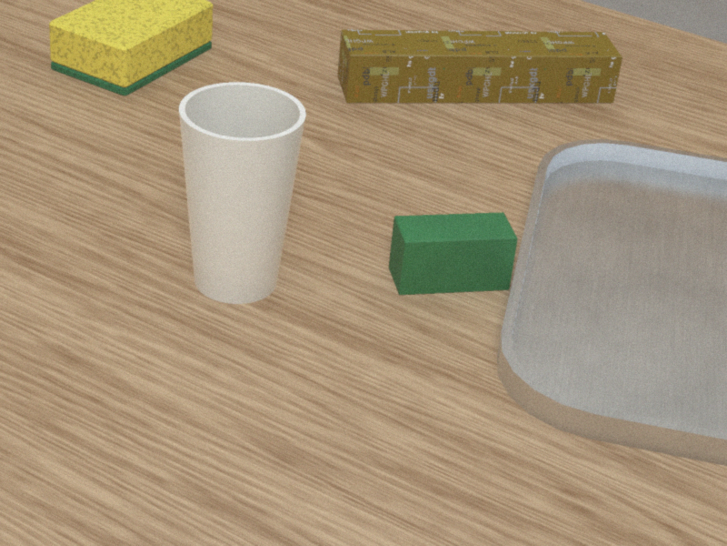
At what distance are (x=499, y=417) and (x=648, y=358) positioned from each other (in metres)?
0.101

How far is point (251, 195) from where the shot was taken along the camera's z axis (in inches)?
29.47

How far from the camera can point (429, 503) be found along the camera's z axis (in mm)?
671

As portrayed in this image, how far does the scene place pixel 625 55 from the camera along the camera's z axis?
3.662 ft

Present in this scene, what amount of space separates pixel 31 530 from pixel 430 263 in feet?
0.909

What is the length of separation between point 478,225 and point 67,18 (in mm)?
361

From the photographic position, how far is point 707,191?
93.9 centimetres

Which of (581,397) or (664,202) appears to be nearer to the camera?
(581,397)

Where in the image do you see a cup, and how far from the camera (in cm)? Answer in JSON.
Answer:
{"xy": [239, 185], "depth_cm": 74.3}

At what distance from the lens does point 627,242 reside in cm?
87.7

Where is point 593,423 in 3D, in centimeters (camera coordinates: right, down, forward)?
(11.5, 7.5, 71.5)

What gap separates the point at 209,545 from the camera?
637mm

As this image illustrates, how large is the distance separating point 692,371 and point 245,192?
0.257 m

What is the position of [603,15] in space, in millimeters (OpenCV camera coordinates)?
(198, -212, 1181)

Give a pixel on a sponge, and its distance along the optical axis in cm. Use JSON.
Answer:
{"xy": [129, 41], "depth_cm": 97.7}

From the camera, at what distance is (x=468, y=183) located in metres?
0.928

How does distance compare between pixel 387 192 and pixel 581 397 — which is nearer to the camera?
pixel 581 397

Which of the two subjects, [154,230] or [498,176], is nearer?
[154,230]

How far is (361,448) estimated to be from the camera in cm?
70.0
